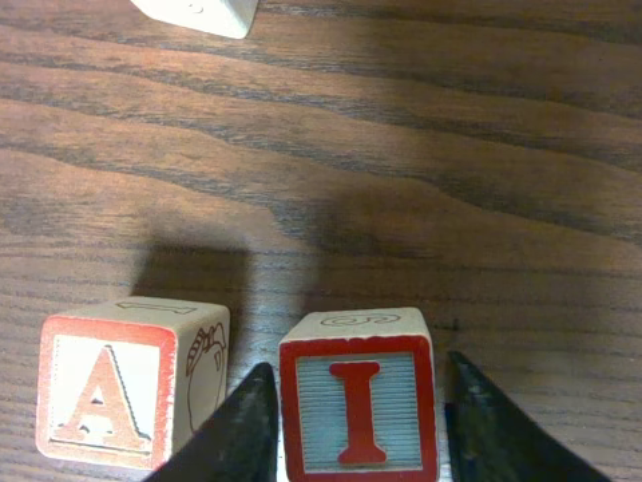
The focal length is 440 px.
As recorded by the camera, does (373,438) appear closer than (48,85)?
Yes

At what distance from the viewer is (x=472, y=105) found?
0.107 m

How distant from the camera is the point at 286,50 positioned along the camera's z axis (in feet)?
0.376

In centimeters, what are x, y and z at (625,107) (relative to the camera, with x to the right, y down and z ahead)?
(7.5, -3.3, 10.1)

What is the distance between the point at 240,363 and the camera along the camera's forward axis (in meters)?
0.116

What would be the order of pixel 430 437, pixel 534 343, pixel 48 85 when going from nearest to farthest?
pixel 430 437 < pixel 534 343 < pixel 48 85

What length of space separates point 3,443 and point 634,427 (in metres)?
0.168

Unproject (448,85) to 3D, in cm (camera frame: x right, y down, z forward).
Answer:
(3.3, -4.0, 10.8)

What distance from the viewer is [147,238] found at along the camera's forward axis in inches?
4.74

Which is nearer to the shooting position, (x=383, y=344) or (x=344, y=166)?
(x=383, y=344)

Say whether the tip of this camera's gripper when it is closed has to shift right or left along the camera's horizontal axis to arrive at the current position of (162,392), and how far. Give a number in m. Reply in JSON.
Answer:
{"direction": "left", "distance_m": 0.037}

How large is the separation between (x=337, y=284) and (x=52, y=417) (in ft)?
0.221

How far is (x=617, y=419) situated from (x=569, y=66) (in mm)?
88

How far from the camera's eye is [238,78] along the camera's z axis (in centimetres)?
11.7

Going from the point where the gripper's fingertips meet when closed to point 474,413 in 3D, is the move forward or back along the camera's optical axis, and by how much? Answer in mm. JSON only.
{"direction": "back", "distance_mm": 26}

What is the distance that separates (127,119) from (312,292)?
0.069m

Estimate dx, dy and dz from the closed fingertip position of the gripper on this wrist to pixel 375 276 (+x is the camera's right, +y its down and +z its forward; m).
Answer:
(0.008, -0.025, 0.016)

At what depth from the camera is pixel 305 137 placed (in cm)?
11.4

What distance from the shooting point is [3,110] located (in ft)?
0.417

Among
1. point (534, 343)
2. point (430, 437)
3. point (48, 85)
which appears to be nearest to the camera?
point (430, 437)

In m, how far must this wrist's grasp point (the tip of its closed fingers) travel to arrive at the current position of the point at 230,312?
0.040

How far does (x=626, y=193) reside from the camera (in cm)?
10.1

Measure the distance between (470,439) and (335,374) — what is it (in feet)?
0.085

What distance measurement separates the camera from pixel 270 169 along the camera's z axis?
0.115 m

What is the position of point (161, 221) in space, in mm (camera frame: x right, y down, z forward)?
(-43, -5, 120)

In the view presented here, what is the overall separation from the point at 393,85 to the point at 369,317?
0.194ft

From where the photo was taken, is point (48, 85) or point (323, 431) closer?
point (323, 431)
